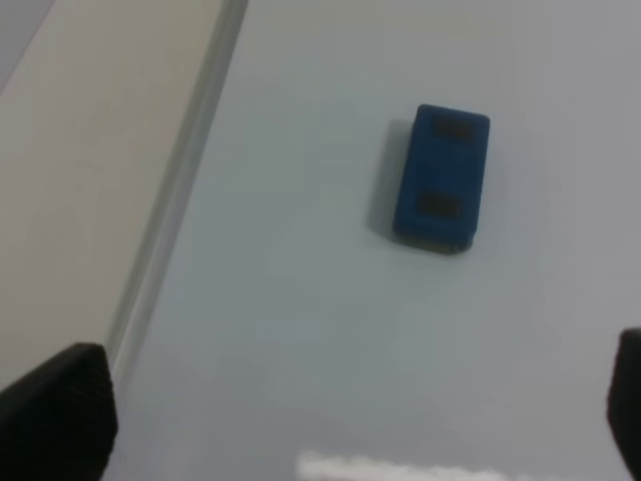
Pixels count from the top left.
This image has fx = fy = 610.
- What's the camera's distance to the whiteboard eraser at x=443, y=177? I need it in mm.
- approx. 403 mm
- What's the camera-distance offset of the spot at pixel x=599, y=115 beyond the spot at pixel x=296, y=415? I need it in mm.
- approx. 100 mm
- The spot at pixel x=177, y=160 — depth? I need it in mm.
- approx. 443 mm
- Which is closer: the spot at pixel x=211, y=368, the spot at pixel x=48, y=162?
- the spot at pixel x=211, y=368
- Depth of the spot at pixel x=74, y=174 from the viewer? I need it in mm.
- approx. 441 mm
- What is the depth value of the spot at pixel x=361, y=89? I need it in mm.
- approx. 468 mm
- Report the point-to-point distance between the spot at pixel x=211, y=368 and the spot at pixel x=296, y=415. I need it in mm.
- approx. 58 mm
